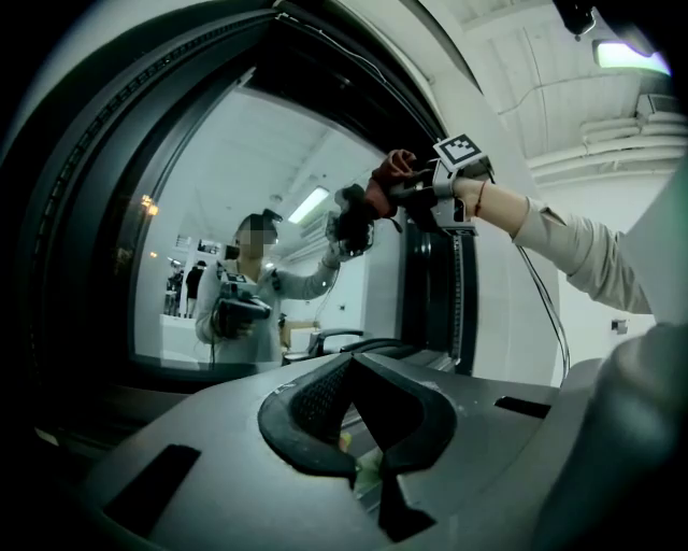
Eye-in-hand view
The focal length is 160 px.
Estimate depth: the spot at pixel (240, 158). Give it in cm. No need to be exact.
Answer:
roughly 168 cm
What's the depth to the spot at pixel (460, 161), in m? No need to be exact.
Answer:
roughly 0.18 m
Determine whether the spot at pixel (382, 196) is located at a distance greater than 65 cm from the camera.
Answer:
nope
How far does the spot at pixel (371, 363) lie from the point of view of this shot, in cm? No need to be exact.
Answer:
roughly 9 cm
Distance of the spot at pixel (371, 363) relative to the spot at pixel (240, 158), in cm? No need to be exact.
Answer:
roughly 270 cm
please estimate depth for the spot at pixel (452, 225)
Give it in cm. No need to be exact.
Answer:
roughly 21 cm
